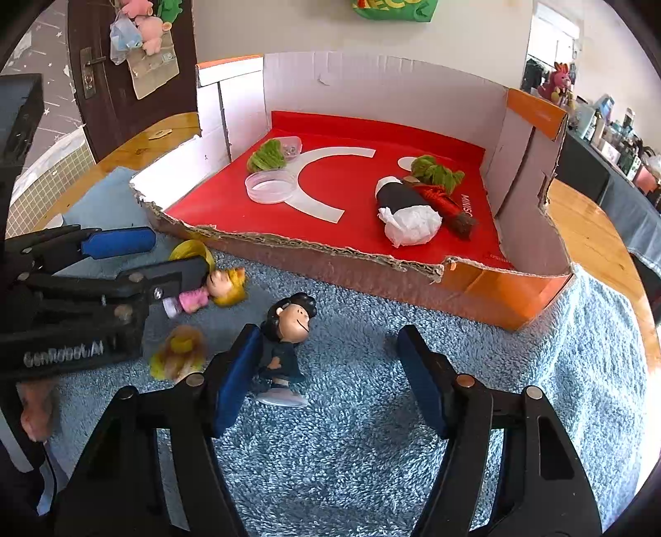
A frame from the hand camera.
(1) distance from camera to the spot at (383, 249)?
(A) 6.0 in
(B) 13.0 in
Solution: A
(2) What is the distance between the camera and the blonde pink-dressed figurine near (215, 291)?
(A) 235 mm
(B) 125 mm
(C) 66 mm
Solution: B
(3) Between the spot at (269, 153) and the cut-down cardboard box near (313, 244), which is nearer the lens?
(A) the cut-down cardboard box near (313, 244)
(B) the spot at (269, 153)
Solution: A
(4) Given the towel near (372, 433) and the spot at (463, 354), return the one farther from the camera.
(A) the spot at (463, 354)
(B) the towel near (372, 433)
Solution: A
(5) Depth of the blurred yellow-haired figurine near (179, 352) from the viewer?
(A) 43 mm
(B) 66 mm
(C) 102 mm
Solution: C
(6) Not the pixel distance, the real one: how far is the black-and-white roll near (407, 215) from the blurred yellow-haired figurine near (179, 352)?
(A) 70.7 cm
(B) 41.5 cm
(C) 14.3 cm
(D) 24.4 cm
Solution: C
